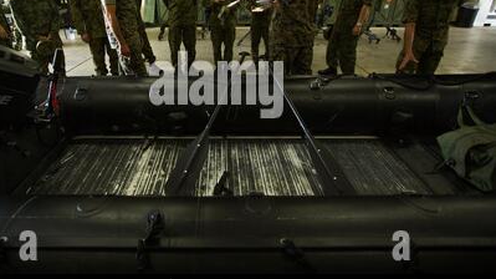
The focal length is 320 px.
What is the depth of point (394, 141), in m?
2.613
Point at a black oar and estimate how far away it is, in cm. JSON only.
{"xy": [194, 155], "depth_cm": 187.9}
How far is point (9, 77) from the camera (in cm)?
189.2
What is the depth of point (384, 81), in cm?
259.8
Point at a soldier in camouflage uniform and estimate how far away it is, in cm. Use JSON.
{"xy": [291, 3], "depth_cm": 298.4}
